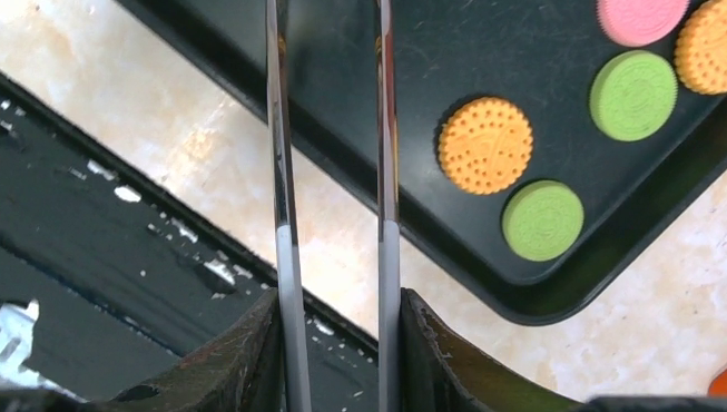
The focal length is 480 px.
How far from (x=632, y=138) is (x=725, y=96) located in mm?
61

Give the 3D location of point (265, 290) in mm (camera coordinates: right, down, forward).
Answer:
(-54, 46, 261)

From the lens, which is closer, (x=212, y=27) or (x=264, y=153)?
(x=212, y=27)

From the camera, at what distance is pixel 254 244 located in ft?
0.834

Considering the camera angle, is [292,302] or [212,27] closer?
[292,302]

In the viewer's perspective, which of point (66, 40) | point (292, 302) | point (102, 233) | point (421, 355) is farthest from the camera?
point (102, 233)

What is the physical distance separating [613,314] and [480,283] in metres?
0.107

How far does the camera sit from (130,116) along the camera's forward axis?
0.750 feet

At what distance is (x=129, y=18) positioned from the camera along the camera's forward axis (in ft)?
0.714

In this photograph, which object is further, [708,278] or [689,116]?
[708,278]

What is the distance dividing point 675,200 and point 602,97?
7.0 centimetres

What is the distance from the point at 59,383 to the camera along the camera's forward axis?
0.825ft

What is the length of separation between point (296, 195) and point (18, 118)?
0.437 feet

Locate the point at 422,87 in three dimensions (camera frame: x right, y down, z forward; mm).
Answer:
(29, -59, 243)

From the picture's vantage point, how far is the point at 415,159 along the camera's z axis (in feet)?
0.828

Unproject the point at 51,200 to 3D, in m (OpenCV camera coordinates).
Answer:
(-0.152, -0.002, 0.231)

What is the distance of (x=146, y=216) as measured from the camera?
241 millimetres

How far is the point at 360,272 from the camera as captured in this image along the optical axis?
268 millimetres

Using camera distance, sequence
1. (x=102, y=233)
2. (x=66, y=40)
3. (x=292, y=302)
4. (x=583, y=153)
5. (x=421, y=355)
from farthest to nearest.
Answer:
(x=583, y=153) → (x=102, y=233) → (x=66, y=40) → (x=292, y=302) → (x=421, y=355)

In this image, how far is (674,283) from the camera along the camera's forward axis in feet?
0.984

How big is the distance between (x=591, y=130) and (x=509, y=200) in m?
0.057

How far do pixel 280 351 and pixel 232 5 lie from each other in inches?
6.66

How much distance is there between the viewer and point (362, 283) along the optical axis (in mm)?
270
